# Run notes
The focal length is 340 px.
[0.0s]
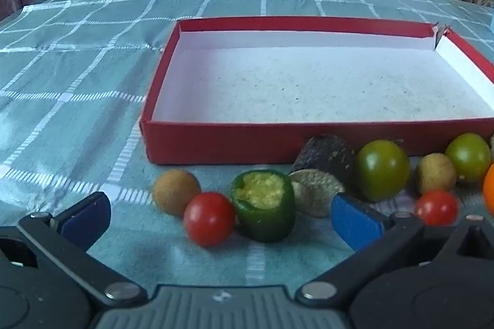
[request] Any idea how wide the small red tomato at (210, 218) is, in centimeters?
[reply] Just about 2.7cm.
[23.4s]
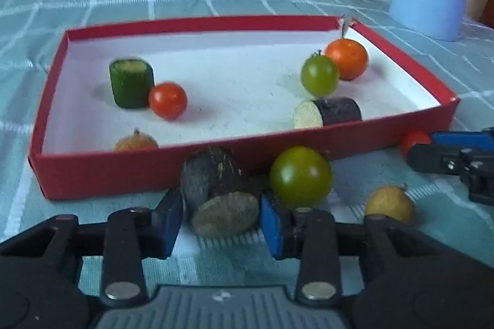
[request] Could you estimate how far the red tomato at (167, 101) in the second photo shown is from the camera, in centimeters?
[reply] I'd estimate 22.4cm.
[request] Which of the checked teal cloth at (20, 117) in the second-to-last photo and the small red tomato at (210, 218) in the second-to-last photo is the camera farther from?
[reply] That would be the checked teal cloth.
